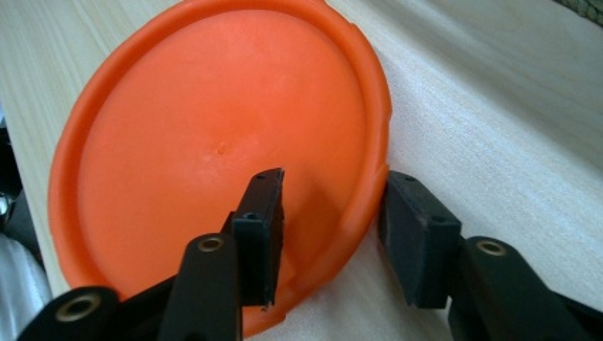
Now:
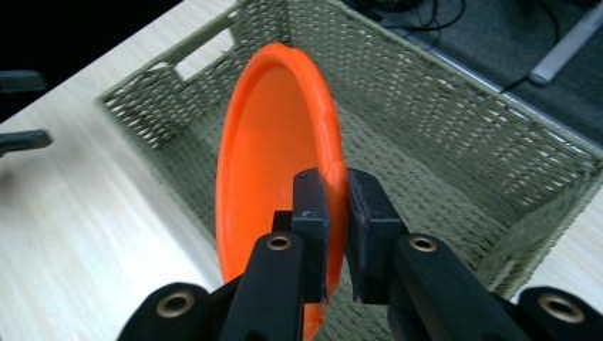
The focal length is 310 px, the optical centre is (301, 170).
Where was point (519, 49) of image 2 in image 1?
out of view
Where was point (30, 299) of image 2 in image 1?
[42, 50]
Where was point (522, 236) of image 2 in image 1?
out of view
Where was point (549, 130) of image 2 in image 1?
out of view
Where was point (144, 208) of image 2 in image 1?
out of view
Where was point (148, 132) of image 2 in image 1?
out of view
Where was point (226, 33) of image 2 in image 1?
out of view
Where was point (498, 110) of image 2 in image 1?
out of view
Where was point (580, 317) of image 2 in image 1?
on the gripper
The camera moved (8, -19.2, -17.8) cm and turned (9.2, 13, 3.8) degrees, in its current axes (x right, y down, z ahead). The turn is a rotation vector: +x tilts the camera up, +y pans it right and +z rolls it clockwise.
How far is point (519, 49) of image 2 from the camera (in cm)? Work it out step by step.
Match in image 1: out of view, so can't triangulate
Depth ~ 136.7 cm
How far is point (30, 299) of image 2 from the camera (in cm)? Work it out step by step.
Match in image 1: (42, 50)
Lens distortion: small
Without the rotation = (42, 50) rotated by (-9.2, -13, -3.8) degrees = (-97, 104)
Disparity in y = 104 - 299 = -195 px
Pixels from centre = 104 - 170 = -66 px
Depth = (focal length * move down - pixels from centre * move ahead) / disparity = (310 * (-19.2) - (-66) * (-17.8)) / (-195) = (-5952 - 1174.8) / (-195) = -7126.8 / (-195) = 36.5 cm
